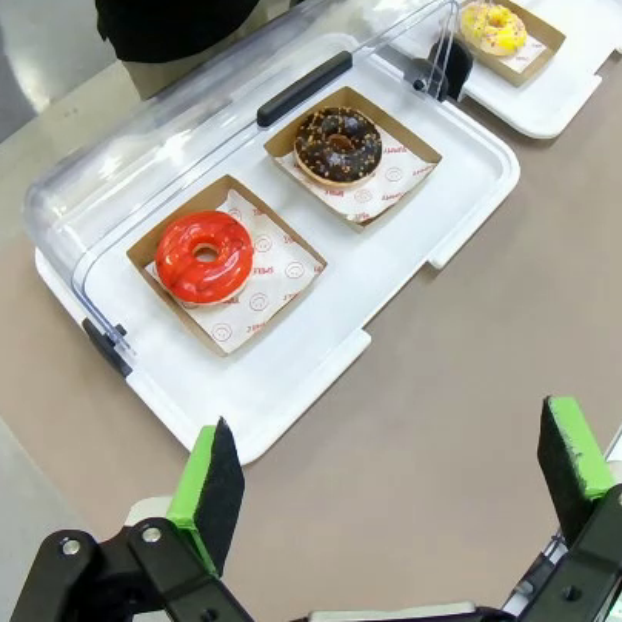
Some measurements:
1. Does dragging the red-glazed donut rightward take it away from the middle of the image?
No.
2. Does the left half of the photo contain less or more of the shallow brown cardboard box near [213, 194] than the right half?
More.
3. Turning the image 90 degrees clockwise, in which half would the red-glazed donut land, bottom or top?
Top.
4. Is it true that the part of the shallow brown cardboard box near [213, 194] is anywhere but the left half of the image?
No.
